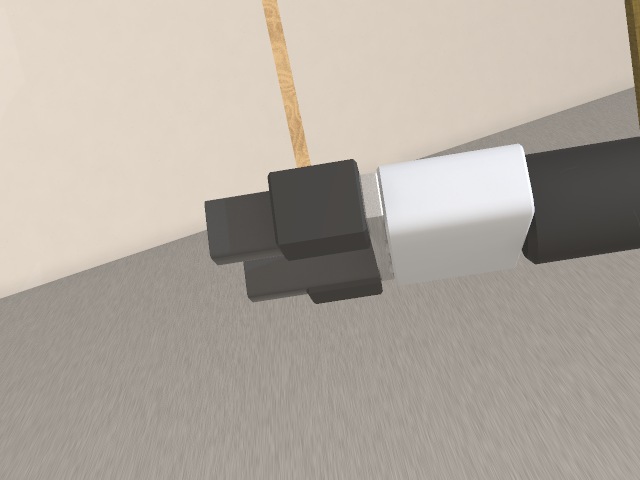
**What is the distance between the camera and the spot at (177, 111)?
A: 337 cm
B: 486 cm
C: 163 cm
D: 234 cm**
A

**Compare the depth of the spot at (418, 178) and the spot at (8, 406); which is closer to the camera?
A: the spot at (8, 406)
B: the spot at (418, 178)**
B

**distance the spot at (418, 178) and the spot at (368, 243)
A: 5 cm
B: 3 cm**
B

**Quick one: how much further out is the spot at (302, 85) than the spot at (588, 331)?
A: 159 cm
B: 269 cm**
A

